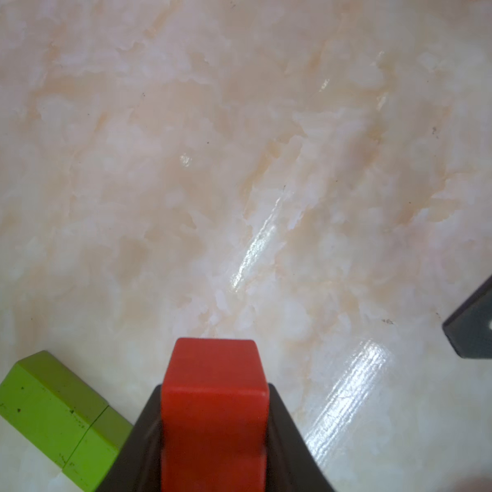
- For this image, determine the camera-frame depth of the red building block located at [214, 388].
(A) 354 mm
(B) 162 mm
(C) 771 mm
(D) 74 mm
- D
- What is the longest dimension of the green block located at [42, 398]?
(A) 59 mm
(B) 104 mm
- A
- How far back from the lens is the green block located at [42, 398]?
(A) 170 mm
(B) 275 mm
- A
